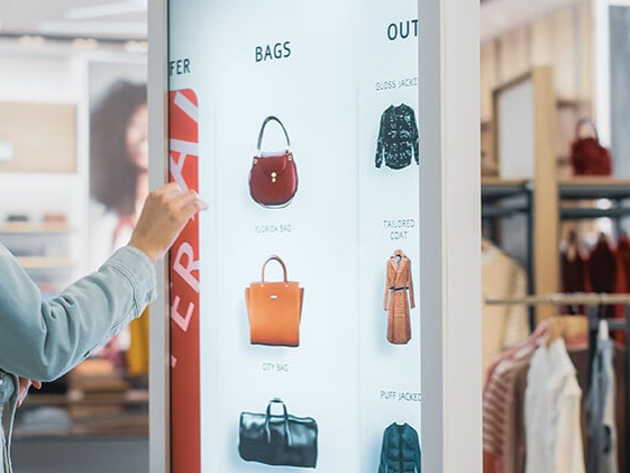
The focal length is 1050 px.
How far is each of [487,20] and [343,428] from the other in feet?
22.3

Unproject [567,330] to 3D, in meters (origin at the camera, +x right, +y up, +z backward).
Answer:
(0.94, -0.35, -3.88)

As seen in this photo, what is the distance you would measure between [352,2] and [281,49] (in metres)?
0.17

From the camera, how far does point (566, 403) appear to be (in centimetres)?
342

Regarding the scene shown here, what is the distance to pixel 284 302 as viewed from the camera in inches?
70.4

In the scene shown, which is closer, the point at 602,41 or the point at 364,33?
the point at 364,33

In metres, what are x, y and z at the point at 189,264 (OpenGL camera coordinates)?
(-0.23, -0.05, -1.94)

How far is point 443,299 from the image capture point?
153 cm

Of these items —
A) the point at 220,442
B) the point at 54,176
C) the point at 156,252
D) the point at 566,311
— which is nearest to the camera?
the point at 156,252

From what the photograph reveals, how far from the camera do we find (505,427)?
3.76m

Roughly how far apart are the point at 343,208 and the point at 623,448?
7.92 ft

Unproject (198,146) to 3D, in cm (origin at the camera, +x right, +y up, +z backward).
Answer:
(-21, 17, -192)

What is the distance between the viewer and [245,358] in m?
1.86

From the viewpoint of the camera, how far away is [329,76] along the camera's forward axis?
175 cm

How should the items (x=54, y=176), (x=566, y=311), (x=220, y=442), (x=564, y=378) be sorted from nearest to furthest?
(x=220, y=442), (x=564, y=378), (x=566, y=311), (x=54, y=176)

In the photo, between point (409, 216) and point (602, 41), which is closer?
point (409, 216)

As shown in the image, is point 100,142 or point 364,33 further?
point 100,142

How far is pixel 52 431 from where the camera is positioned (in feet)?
21.3

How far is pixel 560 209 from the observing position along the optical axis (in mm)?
4915

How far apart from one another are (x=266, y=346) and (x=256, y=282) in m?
0.11

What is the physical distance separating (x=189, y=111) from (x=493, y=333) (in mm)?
3276

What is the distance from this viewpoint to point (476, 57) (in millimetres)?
1589

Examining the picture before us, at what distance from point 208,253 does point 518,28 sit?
6.82 m
